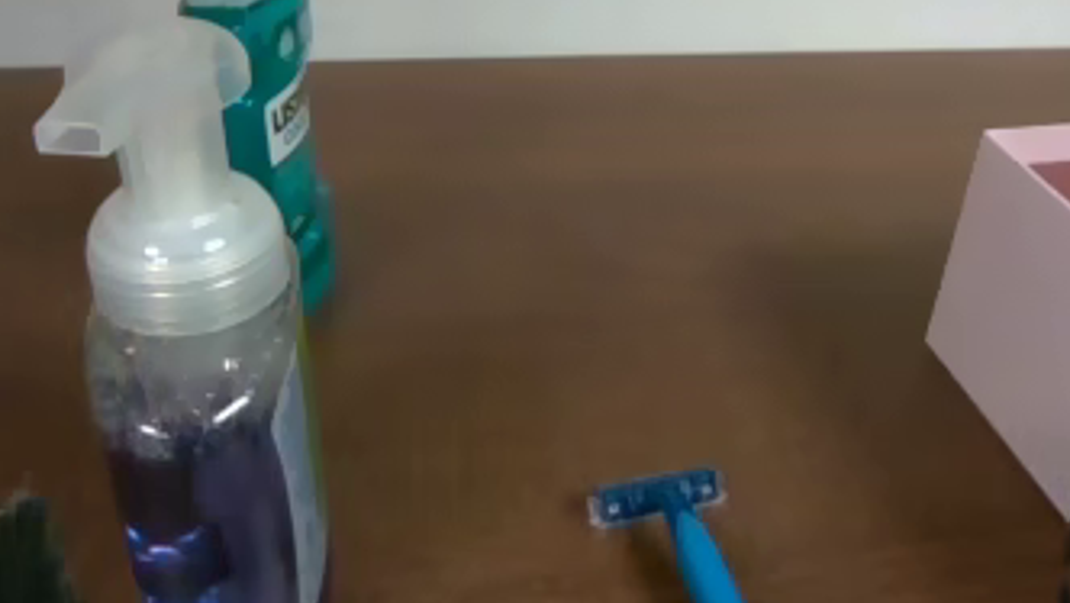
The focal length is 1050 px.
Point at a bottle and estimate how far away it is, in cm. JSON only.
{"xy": [198, 349], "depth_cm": 21.4}
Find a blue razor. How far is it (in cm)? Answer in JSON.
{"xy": [668, 494], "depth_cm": 31.8}
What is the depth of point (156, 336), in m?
0.211
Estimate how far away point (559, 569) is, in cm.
30.4
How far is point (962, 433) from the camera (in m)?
0.361
